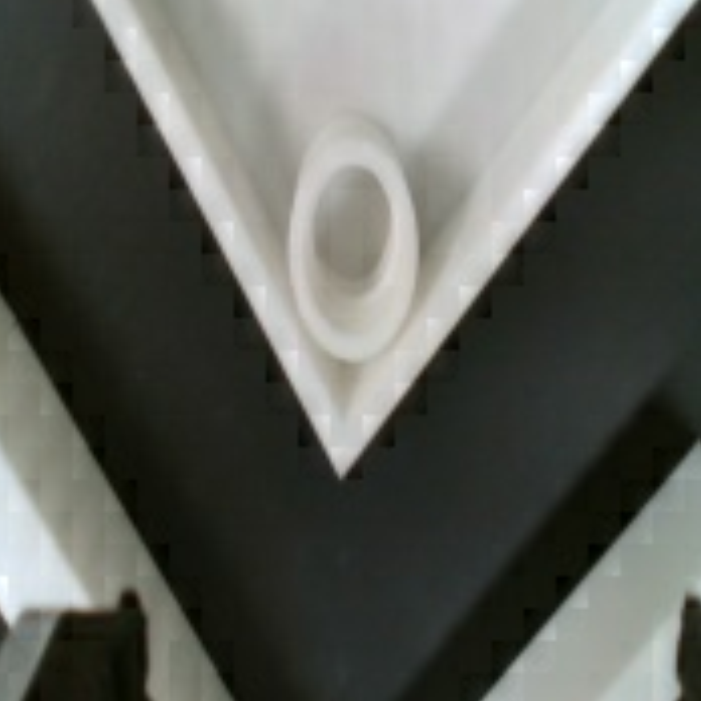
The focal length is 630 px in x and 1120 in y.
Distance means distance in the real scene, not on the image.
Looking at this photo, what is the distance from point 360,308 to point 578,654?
90 mm

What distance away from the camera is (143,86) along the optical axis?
15.0cm

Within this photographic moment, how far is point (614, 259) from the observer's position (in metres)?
0.188

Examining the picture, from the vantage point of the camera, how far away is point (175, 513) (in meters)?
0.202

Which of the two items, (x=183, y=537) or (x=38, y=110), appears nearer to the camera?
(x=38, y=110)

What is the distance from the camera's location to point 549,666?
199mm

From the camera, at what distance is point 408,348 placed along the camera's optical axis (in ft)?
0.530

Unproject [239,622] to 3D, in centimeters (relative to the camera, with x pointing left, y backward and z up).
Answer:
(3.6, -20.9, -4.9)

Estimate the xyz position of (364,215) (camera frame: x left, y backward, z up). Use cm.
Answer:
(-0.4, -18.4, 2.2)

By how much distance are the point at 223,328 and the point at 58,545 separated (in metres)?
0.054

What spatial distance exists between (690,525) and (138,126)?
0.566ft

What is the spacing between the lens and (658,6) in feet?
0.478

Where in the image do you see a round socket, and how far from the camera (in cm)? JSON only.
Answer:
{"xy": [352, 231], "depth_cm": 18.5}

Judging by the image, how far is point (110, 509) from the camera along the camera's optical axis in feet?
0.604

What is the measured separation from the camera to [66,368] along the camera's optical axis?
7.56 inches
